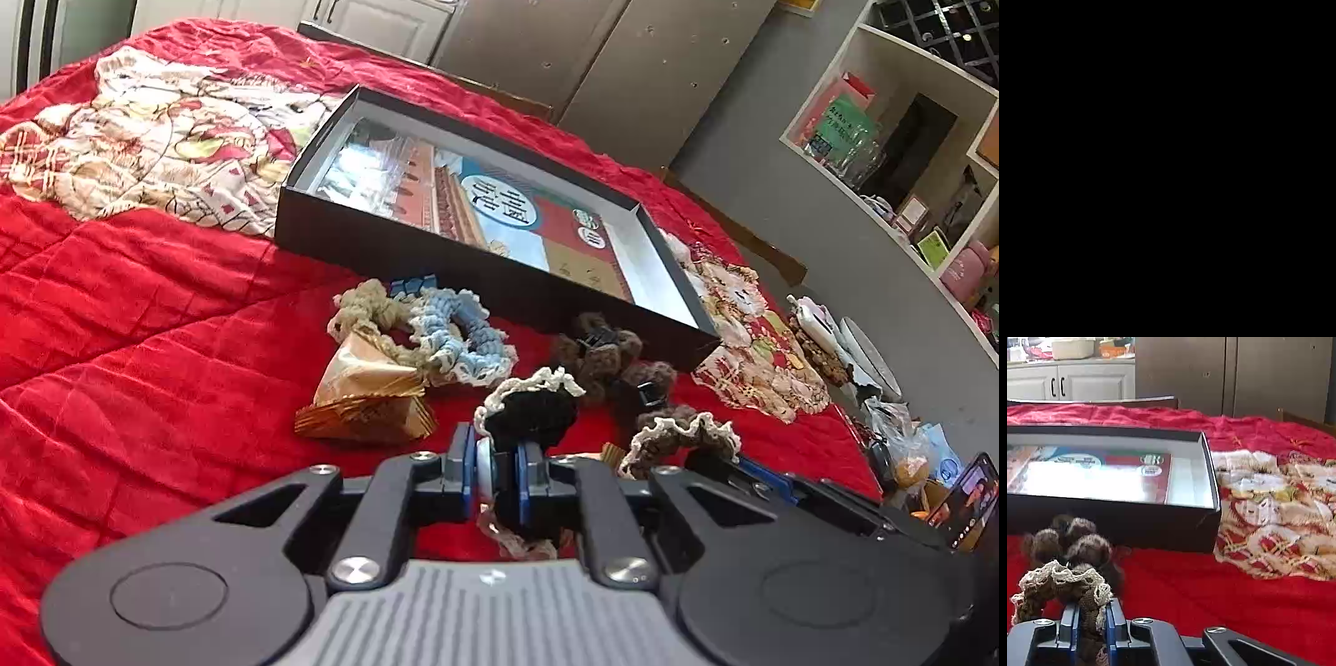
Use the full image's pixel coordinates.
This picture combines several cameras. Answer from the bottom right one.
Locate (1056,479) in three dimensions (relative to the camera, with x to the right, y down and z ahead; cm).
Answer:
(-13.0, -2.6, 36.5)

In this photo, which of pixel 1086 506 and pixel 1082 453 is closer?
pixel 1086 506

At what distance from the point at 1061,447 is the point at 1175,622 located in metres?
0.328

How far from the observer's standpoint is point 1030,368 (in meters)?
1.712

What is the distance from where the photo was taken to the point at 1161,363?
1392 millimetres

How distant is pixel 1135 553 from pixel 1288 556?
13.2cm

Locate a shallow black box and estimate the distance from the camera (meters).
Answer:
[1060,508], 0.255 meters

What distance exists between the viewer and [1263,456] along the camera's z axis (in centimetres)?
47.4

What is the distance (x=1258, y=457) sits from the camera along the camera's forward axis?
47.2cm

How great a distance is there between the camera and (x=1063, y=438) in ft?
1.471

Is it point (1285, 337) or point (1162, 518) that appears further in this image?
point (1285, 337)

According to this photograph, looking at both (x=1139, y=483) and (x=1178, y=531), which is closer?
(x=1178, y=531)

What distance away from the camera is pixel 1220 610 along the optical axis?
0.216 metres

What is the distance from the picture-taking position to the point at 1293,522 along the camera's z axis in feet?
1.091

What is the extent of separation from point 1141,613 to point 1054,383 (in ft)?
6.041

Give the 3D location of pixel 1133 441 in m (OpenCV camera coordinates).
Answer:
(-0.049, -0.081, 0.448)

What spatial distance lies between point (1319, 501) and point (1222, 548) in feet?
0.571

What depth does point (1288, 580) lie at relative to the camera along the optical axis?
24.7 centimetres
